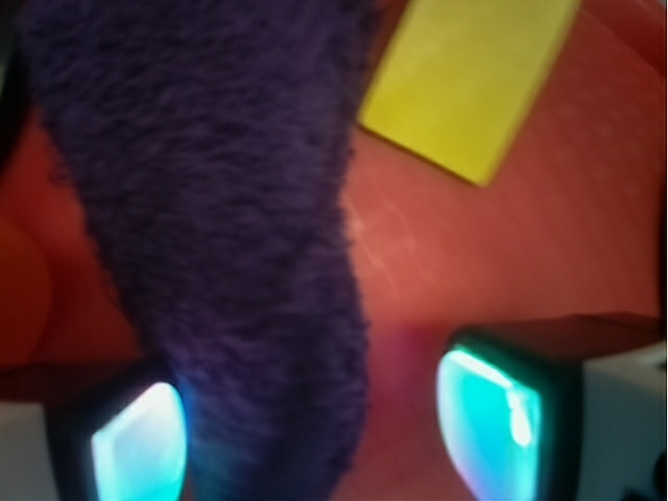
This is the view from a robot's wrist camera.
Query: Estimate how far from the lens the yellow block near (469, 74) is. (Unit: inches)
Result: Depth: 2.7 inches.
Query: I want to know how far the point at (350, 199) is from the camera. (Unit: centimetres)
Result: 7.4 centimetres from the camera.
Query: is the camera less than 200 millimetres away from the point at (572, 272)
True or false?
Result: True
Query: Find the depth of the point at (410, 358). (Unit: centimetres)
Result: Looks like 7.4 centimetres.
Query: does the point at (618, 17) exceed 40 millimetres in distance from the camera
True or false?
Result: True
